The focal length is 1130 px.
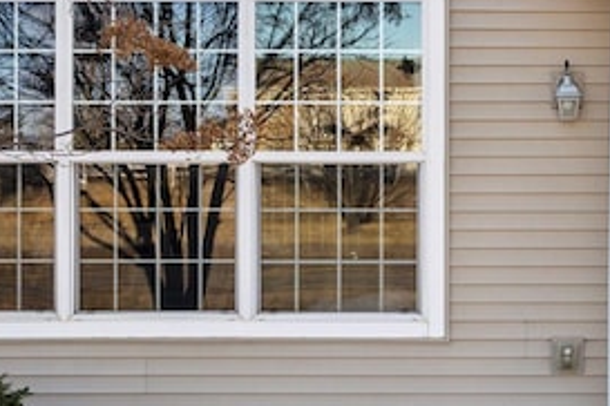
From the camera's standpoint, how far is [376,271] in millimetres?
6596

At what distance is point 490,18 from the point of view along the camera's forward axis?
6.38 meters

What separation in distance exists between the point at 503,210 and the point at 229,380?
1867mm

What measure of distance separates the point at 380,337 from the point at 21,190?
2260 mm

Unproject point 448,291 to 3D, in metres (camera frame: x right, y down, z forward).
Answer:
(0.82, 0.51, 6.47)

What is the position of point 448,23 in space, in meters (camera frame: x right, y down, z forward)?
(0.82, -1.03, 6.39)

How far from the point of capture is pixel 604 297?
20.9 feet

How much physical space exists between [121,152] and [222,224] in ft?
2.33

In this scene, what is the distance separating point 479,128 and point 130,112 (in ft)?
6.64

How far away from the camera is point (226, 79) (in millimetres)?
6632

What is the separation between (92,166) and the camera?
22.2ft

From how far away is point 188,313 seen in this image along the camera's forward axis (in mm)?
6716

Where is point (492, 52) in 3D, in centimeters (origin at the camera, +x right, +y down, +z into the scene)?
(108, -87, 639)

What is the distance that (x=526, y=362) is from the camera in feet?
21.1

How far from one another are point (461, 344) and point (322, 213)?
111 cm

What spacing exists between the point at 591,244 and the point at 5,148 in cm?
335

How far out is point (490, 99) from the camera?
6401 mm

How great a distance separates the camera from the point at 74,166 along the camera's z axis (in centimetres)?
676
